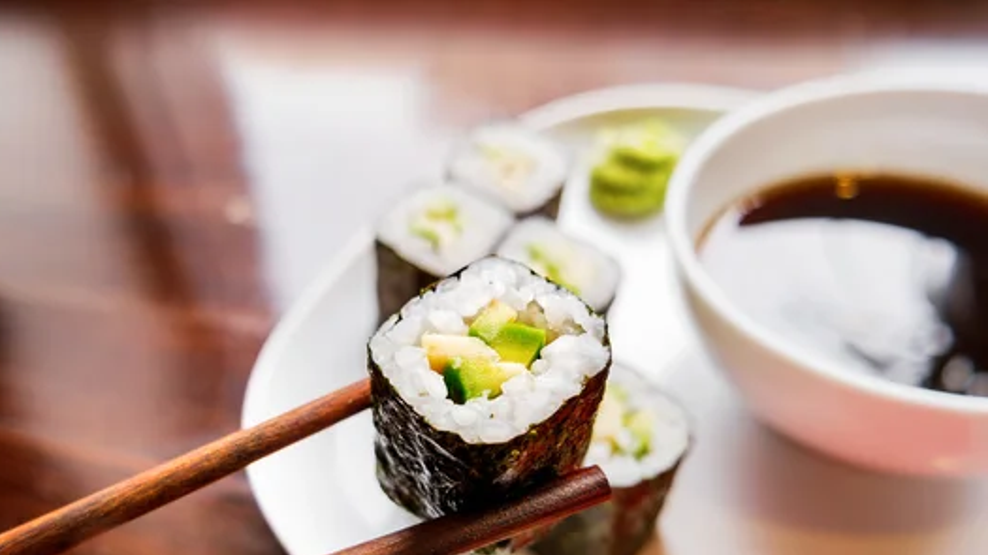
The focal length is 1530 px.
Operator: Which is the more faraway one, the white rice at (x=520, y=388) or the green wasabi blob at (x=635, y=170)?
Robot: The green wasabi blob.
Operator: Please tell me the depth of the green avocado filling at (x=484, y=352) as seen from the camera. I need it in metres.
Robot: 0.187 metres.
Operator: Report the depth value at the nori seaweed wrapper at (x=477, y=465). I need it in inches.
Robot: 7.2 inches.
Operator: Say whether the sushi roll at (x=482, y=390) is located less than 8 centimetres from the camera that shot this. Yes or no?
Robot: No.
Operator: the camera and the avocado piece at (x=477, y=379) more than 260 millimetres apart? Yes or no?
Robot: No.
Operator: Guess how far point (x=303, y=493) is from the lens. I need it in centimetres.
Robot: 23.9 centimetres.
